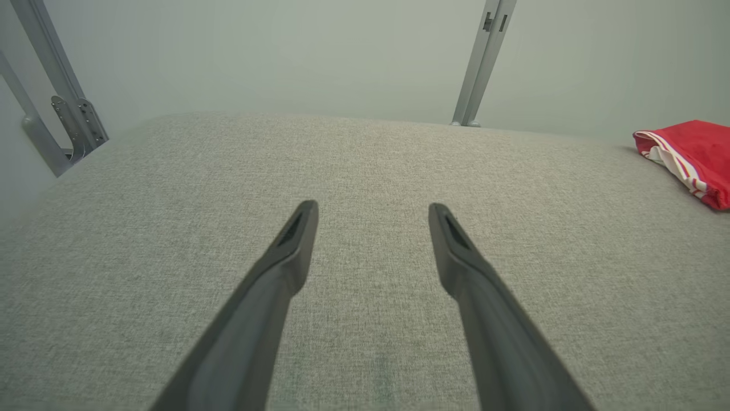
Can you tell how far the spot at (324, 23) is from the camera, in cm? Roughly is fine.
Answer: I'd say 59cm.
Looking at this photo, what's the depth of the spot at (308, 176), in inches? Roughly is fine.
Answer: Around 11in.
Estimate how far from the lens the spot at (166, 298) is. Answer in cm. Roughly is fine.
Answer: 18cm from the camera.
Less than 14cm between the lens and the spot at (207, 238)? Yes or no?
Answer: No
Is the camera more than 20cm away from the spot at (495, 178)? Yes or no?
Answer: Yes
